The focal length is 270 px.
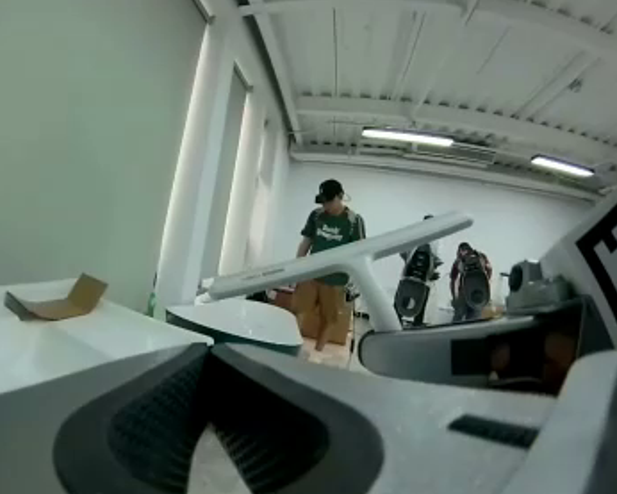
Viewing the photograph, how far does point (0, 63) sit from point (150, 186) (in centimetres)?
94.0

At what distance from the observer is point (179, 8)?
1.09 meters

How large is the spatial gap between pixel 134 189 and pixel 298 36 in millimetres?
2087

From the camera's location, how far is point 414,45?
6.875 feet

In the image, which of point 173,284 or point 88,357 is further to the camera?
point 173,284

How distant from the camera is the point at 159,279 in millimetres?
1476

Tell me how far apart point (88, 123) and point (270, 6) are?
161.0cm

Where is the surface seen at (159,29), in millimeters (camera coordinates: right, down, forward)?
(-685, -1146, 980)

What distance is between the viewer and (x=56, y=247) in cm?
69.1

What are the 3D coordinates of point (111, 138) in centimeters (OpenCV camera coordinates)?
(-80.6, -46.6, 86.4)

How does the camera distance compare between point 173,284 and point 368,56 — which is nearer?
point 173,284

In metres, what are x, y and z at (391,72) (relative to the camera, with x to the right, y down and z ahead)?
(0.963, -1.745, 2.568)

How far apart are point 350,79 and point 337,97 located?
375mm

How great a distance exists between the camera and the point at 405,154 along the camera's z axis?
12.851 feet

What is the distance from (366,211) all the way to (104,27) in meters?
3.75

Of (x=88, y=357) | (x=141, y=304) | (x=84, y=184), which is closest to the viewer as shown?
(x=88, y=357)

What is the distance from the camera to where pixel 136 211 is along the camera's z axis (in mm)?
1151

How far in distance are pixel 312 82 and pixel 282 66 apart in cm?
69.8

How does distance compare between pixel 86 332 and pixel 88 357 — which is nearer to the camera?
pixel 88 357

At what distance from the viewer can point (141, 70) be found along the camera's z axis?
3.089 ft

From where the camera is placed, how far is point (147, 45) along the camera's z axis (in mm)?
924

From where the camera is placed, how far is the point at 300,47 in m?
2.25

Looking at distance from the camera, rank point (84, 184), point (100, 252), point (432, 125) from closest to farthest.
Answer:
1. point (84, 184)
2. point (100, 252)
3. point (432, 125)
